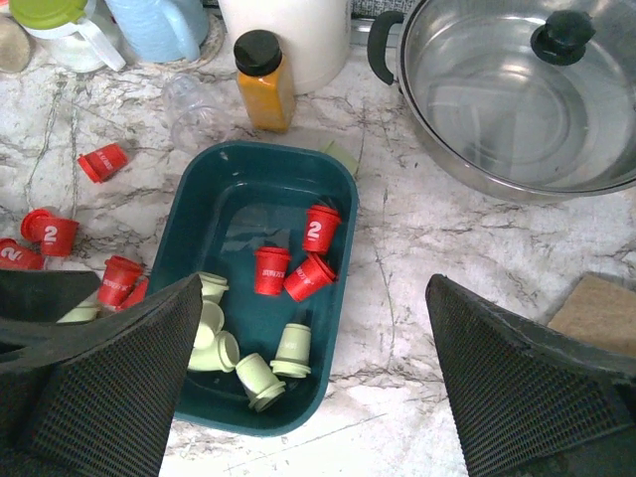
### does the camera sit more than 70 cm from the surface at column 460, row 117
no

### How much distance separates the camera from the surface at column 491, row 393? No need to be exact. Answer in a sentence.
The camera is 9 cm from the surface at column 491, row 393.

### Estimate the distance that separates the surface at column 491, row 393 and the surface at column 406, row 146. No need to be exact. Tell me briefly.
37 cm

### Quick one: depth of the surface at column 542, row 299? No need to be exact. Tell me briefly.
37 cm, roughly.

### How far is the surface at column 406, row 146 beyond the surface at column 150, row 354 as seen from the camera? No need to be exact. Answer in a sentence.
The surface at column 406, row 146 is 33 cm farther back.

